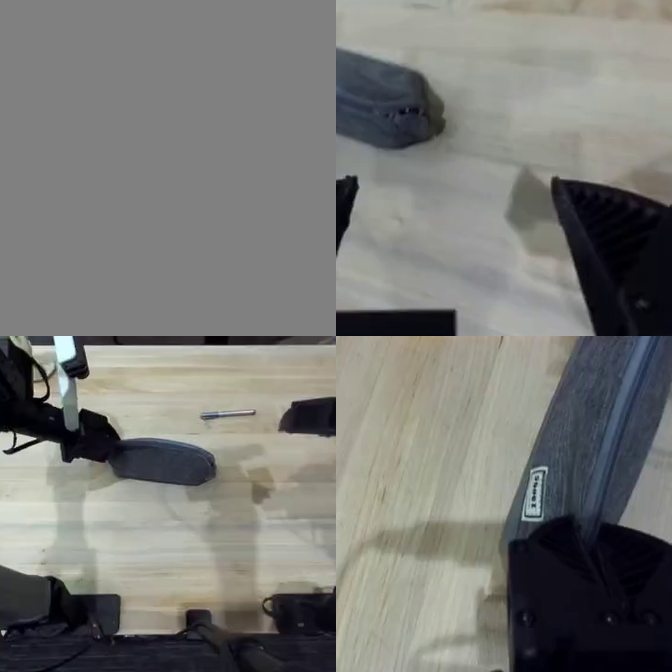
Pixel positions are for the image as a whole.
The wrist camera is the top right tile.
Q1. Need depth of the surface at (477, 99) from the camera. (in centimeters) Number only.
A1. 39.7

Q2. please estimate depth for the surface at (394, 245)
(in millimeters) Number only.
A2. 423

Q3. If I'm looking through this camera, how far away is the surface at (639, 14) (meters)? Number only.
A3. 0.358

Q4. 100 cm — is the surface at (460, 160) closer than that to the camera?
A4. Yes

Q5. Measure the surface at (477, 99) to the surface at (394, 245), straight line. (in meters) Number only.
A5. 0.164

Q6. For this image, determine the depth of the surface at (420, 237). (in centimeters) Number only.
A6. 41.5

